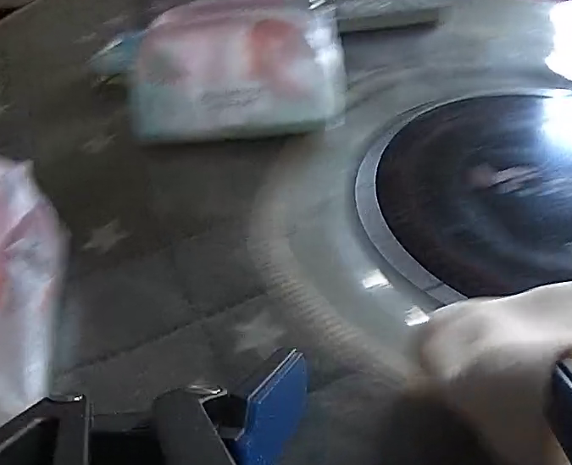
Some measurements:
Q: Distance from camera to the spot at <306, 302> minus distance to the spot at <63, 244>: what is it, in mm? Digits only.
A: -45
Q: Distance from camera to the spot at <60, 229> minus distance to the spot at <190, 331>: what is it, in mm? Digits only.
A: 64
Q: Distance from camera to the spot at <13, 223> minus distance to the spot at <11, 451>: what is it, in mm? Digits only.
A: 177
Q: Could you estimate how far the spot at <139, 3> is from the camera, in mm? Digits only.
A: 628
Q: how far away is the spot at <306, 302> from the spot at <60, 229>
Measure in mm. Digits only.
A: 146
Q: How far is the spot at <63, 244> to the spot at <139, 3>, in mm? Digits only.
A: 399
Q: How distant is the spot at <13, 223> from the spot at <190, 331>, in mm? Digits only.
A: 93
